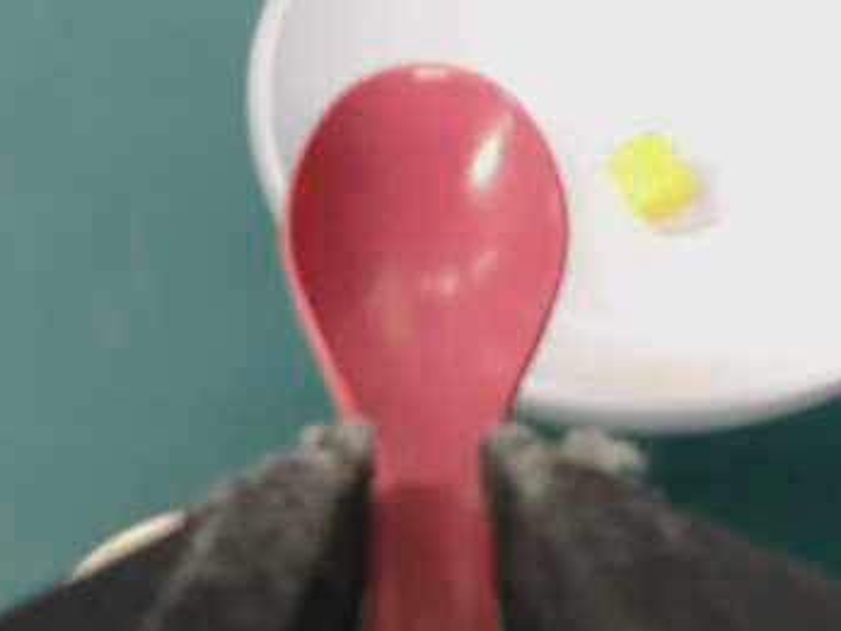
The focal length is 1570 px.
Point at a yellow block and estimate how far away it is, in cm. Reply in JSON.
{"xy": [653, 177], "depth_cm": 33.1}
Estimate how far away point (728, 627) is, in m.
0.094
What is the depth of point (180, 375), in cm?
35.6
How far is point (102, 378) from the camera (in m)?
0.358
